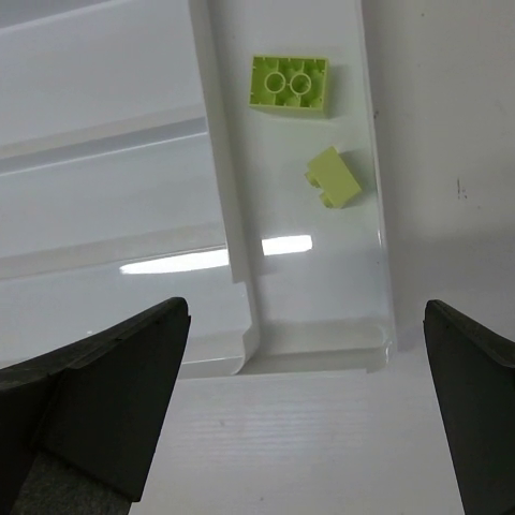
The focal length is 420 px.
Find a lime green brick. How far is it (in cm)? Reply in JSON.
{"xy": [328, 174], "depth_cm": 24.8}
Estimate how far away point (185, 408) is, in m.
0.305
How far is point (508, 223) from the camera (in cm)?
26.8
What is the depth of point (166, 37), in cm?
28.5
